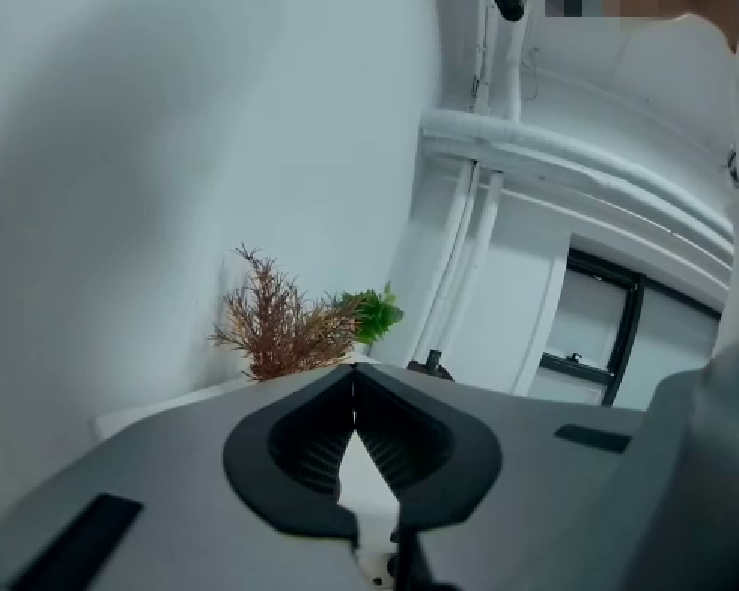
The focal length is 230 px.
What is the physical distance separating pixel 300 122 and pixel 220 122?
0.598ft

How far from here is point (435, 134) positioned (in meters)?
1.191

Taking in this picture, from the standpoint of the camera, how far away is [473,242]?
1.336 m

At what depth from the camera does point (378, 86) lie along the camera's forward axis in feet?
1.800

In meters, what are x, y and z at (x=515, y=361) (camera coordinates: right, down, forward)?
(0.967, 0.463, 1.400)

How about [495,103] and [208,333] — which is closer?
[208,333]

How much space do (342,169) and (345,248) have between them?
10.94 inches

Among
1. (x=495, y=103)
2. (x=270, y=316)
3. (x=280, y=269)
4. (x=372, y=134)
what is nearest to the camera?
(x=270, y=316)

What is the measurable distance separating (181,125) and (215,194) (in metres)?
0.112

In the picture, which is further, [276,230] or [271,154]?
[276,230]

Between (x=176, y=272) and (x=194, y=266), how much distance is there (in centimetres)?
3.0

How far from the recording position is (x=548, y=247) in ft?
4.393

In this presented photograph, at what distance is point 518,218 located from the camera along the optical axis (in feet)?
4.559

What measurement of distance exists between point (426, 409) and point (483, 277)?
1574 mm

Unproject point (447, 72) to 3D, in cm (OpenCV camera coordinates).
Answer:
(68.4, -175.8, 127.2)

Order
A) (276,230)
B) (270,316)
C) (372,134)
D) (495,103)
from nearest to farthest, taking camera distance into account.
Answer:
(270,316) < (276,230) < (372,134) < (495,103)

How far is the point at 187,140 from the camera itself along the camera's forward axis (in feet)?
0.644

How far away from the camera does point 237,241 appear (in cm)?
34.8

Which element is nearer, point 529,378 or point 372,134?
point 372,134

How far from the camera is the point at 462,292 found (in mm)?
1299

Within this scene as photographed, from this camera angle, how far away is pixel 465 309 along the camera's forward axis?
4.289 ft

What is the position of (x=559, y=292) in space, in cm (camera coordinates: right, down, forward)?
(127.8, 2.3, 132.0)

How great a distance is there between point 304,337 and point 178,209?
0.263 metres
